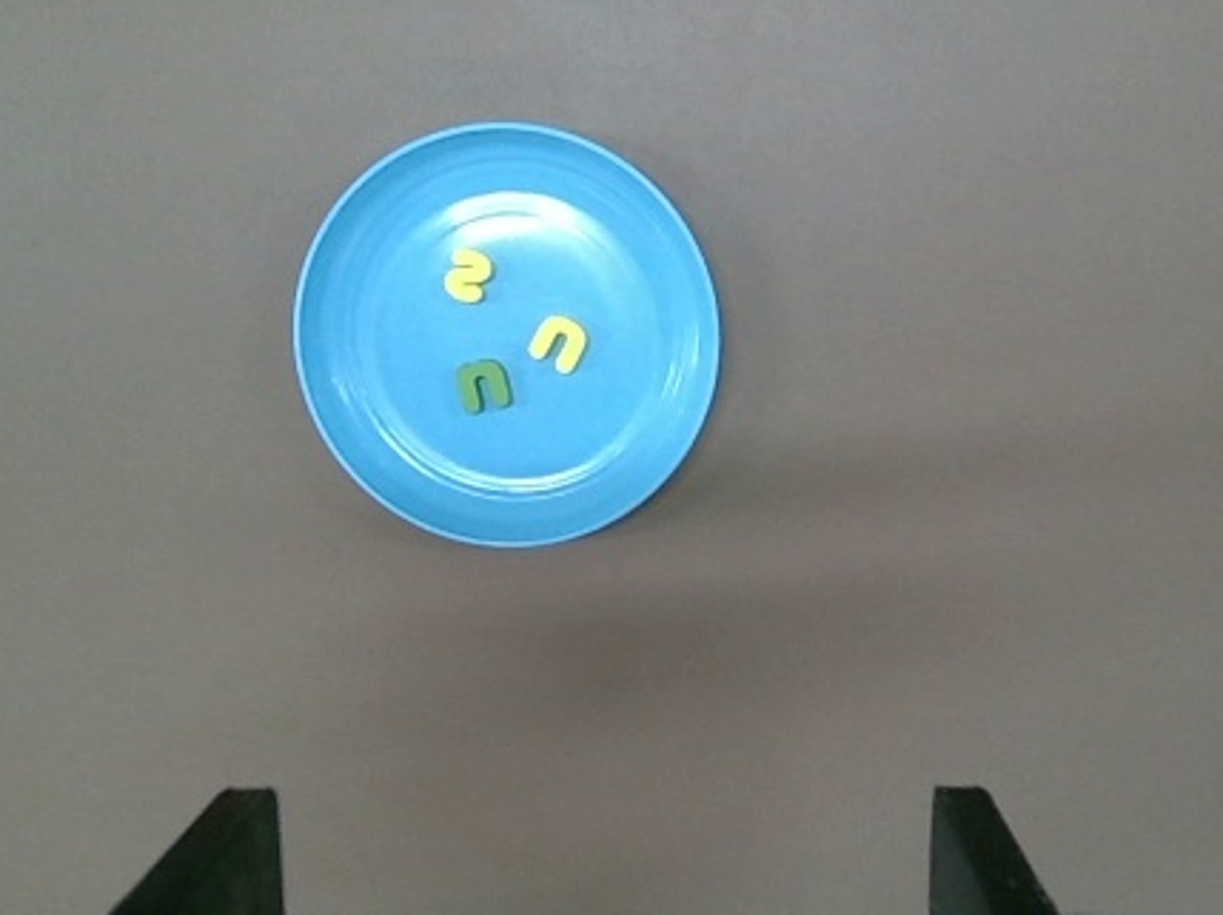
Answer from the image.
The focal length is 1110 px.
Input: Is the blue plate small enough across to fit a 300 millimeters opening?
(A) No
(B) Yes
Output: B
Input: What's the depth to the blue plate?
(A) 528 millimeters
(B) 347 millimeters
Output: A
